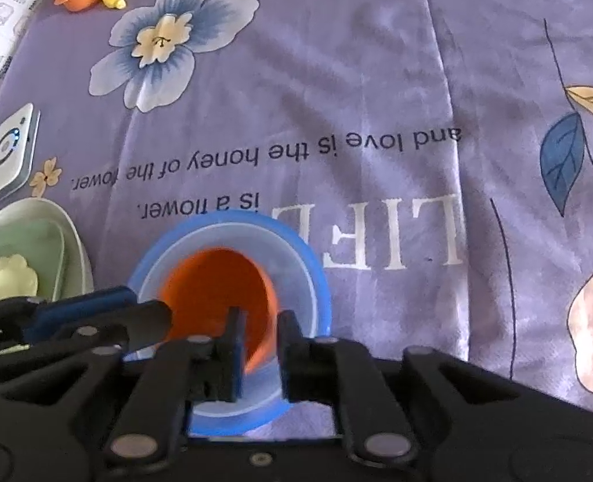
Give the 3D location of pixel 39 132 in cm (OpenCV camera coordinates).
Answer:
(-24.7, -10.3, 35.4)

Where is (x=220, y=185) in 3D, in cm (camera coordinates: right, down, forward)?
(-4.7, -3.4, 26.5)

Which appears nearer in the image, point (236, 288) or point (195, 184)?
point (236, 288)

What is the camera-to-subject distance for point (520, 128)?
221 millimetres

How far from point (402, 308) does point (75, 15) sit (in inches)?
19.35

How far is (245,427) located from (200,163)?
0.18 meters

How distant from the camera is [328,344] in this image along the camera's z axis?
10.0cm

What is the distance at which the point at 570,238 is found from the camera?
192mm

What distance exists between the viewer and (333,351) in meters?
0.10

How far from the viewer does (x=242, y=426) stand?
15.7 centimetres

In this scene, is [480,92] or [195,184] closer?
[480,92]

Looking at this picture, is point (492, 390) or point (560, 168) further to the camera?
point (560, 168)

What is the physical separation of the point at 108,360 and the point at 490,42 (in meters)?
0.29

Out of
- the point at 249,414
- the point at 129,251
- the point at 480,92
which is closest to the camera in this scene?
the point at 249,414

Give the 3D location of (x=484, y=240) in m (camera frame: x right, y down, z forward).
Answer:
(0.097, 0.001, 0.207)

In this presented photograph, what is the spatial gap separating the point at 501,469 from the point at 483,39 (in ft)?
0.92

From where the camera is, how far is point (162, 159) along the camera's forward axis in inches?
11.31

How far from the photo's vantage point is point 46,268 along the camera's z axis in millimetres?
268

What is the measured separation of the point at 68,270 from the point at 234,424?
0.552 feet

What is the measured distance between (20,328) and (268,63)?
24.1 cm

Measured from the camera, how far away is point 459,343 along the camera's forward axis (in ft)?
0.63

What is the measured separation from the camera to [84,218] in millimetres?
290

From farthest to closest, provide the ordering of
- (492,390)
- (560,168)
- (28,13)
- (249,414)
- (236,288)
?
1. (28,13)
2. (560,168)
3. (236,288)
4. (249,414)
5. (492,390)
